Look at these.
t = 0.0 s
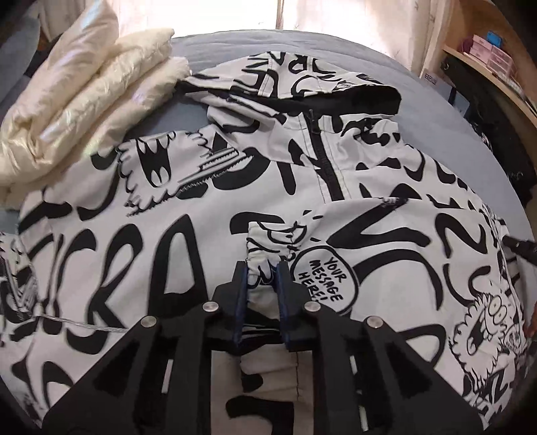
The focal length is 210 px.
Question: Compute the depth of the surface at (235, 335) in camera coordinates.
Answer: about 6.9 cm

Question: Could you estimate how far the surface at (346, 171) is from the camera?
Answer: about 19.2 cm

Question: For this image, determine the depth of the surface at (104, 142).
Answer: about 16.0 cm

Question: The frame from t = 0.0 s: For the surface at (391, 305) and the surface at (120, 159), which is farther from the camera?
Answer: the surface at (120, 159)

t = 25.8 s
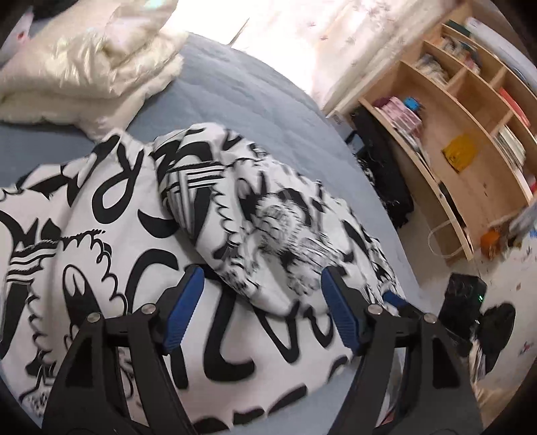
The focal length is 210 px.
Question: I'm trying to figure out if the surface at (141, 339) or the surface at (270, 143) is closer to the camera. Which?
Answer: the surface at (141, 339)

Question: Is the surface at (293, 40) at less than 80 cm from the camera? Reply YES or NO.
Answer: NO

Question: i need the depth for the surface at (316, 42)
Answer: about 107.2 cm

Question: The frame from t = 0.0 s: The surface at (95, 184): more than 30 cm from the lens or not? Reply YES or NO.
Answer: NO

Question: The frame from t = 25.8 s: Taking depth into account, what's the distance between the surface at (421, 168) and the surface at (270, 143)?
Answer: about 119.7 cm

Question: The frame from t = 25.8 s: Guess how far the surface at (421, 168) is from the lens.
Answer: about 106.5 cm

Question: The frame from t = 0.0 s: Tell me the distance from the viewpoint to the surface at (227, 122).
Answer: about 21.3 cm

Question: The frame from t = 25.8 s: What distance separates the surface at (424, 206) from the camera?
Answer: about 118.6 cm

